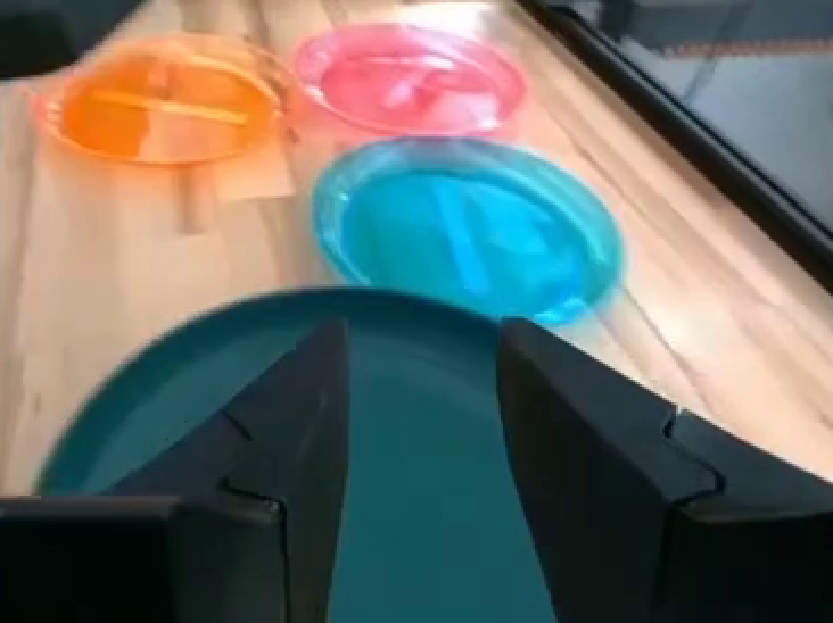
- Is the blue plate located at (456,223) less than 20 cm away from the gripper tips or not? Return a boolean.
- False
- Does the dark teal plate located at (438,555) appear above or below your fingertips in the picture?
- Below.
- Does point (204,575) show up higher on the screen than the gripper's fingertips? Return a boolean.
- False.
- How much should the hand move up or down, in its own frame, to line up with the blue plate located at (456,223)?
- Down 8.5 cm.
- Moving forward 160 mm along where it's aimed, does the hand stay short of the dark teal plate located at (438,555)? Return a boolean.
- False
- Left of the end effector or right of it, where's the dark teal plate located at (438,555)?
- Right.
